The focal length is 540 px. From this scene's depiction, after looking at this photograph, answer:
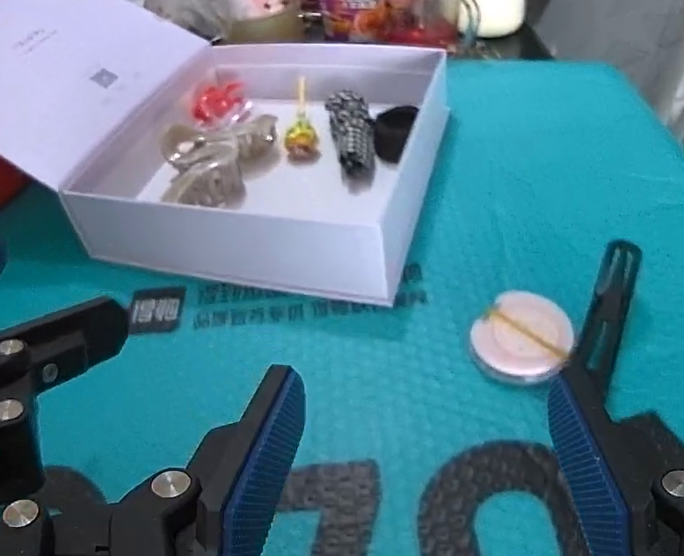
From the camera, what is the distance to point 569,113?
0.41 metres

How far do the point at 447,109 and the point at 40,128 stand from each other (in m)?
0.33

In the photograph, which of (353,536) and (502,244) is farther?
(502,244)

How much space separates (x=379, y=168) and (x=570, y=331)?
19.1 cm

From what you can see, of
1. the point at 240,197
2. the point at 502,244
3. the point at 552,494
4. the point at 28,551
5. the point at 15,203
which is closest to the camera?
the point at 28,551

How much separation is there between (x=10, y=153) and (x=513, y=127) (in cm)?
38.7

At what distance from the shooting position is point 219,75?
1.583ft

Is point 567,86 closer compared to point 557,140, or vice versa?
point 557,140

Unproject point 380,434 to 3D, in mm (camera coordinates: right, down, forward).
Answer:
(17, 74, 250)

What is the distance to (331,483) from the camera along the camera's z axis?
9.29 inches

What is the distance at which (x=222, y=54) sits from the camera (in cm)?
46.8

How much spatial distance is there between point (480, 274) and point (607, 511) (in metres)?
0.24

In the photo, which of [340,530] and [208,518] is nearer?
[208,518]

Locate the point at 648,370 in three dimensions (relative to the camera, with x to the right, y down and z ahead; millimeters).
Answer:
(158, 52, 248)

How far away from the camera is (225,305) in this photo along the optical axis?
32.2cm

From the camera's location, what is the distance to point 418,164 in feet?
1.11

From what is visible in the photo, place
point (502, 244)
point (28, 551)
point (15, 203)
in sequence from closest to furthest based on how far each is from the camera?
point (28, 551)
point (502, 244)
point (15, 203)

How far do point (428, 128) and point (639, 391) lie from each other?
22.4 centimetres

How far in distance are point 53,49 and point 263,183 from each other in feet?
0.74

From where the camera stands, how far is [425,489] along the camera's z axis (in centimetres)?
22.8

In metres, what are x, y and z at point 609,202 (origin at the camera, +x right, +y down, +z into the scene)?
(0.182, -0.050, 0.335)

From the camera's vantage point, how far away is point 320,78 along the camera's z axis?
457 millimetres

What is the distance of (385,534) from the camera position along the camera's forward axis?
0.22 m
